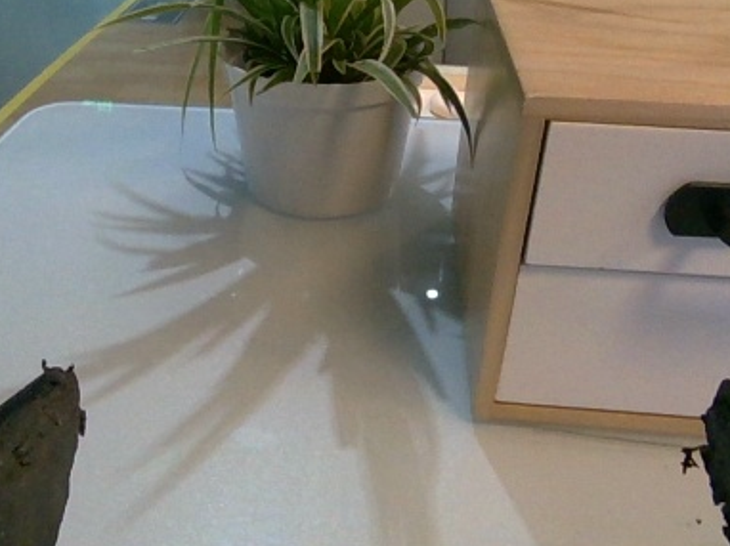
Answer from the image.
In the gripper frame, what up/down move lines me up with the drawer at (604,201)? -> Go 0.096 meters down.
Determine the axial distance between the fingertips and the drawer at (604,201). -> 0.245 meters ahead.
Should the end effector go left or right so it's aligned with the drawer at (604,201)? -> Right, no doubt.
